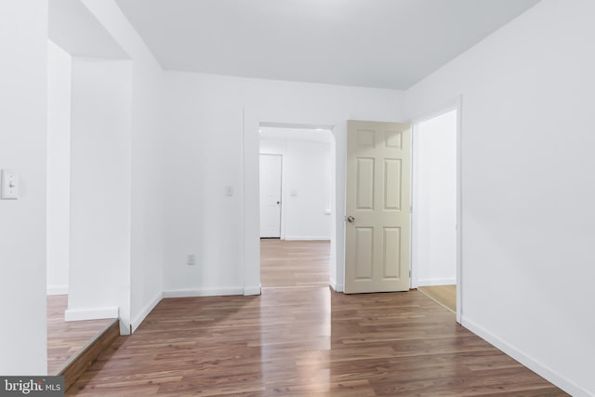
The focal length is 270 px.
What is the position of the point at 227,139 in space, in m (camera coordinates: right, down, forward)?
(-0.84, -0.70, 3.20)

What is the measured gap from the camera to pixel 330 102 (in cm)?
341

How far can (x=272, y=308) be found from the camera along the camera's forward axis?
288 cm

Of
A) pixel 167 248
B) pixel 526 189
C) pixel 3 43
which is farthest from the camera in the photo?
pixel 167 248

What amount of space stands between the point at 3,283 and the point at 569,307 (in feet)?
9.90

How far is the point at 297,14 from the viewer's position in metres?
2.09

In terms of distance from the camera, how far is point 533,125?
195cm

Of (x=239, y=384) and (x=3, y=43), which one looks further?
(x=239, y=384)

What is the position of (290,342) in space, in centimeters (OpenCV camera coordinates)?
(-6, 118, 220)

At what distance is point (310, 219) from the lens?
23.7ft

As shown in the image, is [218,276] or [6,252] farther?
[218,276]

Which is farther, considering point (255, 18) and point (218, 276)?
point (218, 276)

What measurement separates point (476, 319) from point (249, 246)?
7.81ft

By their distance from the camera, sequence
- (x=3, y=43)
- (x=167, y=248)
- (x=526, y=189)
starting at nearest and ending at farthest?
1. (x=3, y=43)
2. (x=526, y=189)
3. (x=167, y=248)

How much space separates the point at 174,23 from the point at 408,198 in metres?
3.08

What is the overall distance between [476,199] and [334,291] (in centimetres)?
192

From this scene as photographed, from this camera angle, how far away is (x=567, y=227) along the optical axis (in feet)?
5.66

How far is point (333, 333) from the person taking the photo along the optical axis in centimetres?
235

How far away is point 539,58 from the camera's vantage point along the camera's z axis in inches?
75.3

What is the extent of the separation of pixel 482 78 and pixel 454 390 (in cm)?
247

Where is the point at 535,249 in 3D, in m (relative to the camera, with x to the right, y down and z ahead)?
(1.72, 0.37, 1.93)

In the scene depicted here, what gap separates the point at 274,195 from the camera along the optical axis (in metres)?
7.25

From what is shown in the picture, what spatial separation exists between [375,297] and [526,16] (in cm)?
293
